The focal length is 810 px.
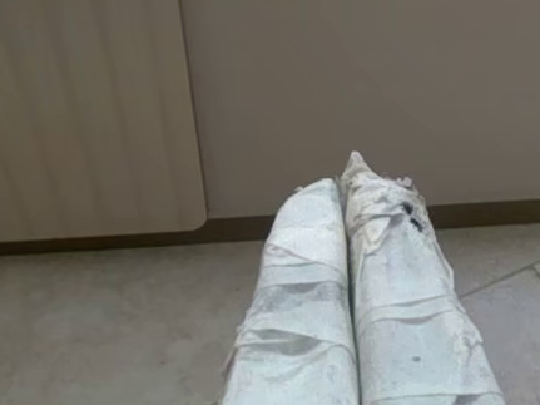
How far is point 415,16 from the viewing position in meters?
0.773

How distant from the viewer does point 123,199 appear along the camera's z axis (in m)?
0.908

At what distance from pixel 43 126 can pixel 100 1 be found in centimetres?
16.2

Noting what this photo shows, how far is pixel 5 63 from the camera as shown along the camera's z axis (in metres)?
0.780

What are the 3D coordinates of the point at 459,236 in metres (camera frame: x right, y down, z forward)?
(0.230, 0.043, 0.978)

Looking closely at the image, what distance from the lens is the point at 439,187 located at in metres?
0.938

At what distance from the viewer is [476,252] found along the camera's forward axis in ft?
3.127

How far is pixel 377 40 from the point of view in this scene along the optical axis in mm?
792

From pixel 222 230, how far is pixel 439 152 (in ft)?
0.894

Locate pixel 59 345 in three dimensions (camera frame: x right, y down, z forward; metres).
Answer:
(-0.234, 0.161, 0.895)

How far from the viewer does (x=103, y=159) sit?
2.849 ft

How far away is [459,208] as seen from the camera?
962 mm

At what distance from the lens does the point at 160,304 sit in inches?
36.48

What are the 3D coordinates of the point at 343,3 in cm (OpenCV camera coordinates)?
(6.9, -18.3, 76.2)

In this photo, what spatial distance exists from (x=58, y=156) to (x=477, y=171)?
464mm
